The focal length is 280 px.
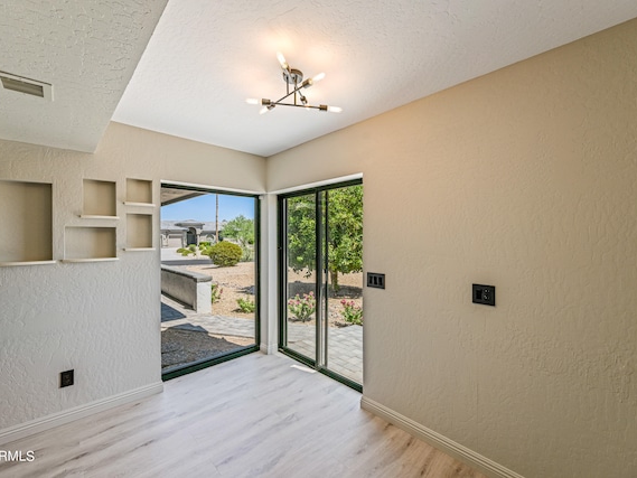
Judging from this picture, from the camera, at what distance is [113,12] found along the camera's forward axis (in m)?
0.90

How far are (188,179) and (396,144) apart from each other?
6.55 feet

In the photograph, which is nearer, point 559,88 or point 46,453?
point 559,88

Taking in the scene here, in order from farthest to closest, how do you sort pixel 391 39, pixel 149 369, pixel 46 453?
pixel 149 369, pixel 46 453, pixel 391 39

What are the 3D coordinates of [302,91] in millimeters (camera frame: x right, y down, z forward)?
(-111, -1020, 1951)

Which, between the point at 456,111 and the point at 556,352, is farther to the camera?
the point at 456,111

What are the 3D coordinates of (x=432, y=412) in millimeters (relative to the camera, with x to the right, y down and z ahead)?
(791, 1207, 1991)

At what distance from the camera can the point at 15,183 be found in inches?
80.1

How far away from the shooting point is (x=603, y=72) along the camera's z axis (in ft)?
4.58

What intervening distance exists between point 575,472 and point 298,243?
8.76ft

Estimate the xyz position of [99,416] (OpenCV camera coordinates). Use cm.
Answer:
(-174, 141, 221)

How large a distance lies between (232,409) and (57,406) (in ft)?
4.23

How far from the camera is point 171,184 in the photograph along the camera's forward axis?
8.93 ft

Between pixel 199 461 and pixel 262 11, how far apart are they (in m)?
2.54

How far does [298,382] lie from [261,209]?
77.8 inches

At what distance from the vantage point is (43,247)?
213 cm

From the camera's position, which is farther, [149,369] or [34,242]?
[149,369]

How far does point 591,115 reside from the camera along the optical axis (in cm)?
143

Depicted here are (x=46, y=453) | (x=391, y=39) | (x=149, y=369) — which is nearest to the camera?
(x=391, y=39)

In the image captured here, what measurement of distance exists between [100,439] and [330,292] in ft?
6.97

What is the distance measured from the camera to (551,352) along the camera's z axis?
1545mm

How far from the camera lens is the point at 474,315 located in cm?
182

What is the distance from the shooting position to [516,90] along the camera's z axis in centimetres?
165
